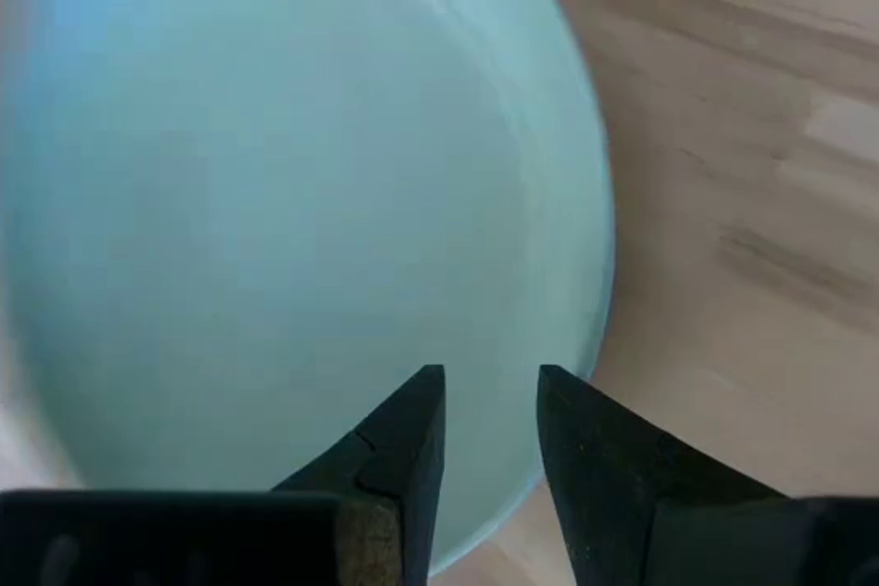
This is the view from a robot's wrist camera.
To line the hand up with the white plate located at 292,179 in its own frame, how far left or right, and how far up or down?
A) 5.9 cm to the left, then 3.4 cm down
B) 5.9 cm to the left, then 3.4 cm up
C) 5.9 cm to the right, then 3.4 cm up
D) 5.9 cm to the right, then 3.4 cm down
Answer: B) 5.9 cm to the left, then 3.4 cm up
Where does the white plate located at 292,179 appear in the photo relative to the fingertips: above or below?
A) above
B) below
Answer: A) above
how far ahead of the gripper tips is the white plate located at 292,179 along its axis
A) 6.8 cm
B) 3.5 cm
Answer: A) 6.8 cm
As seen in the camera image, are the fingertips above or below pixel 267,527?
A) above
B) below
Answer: A) above
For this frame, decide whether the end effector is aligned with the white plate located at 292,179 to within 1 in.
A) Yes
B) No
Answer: B) No
